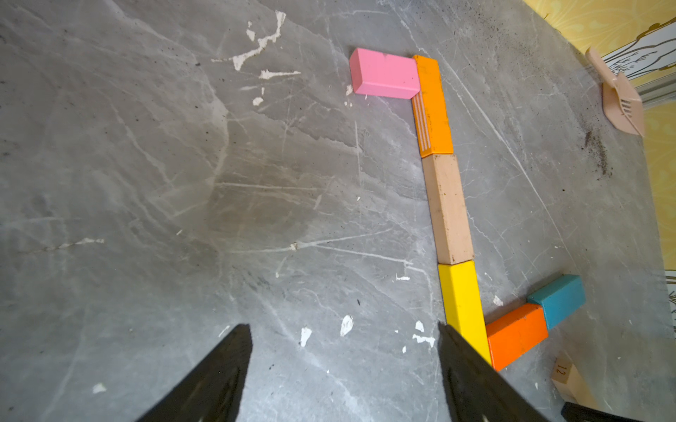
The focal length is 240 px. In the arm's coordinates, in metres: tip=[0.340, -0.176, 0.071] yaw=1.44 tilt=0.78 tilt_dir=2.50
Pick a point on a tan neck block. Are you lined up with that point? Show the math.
Tan neck block: pixel (450, 208)
Where the gripper would land if it went straight down: (297, 305)
Error right in the image ~ 0.126 m
Error up in the image ~ 0.066 m
Image right, in the arm's axes = (cos(yaw), sin(yaw)) = (cos(1.44), sin(1.44)) = (0.130, 0.991)
Image up, in the arm's axes = (-sin(yaw), cos(yaw)) = (-0.991, 0.130)
Move = error right * image right + error up * image up = 0.126 * (0.130, 0.991) + 0.066 * (-0.991, 0.130) = (-0.049, 0.133) m
Goal = tip + move = (0.340, -0.176) + (-0.049, 0.133) = (0.291, -0.043) m
Distance to move = sqrt((-0.049)**2 + 0.133**2) = 0.142 m
Lined up (within 0.02 m)? 0.142 >= 0.02, so no
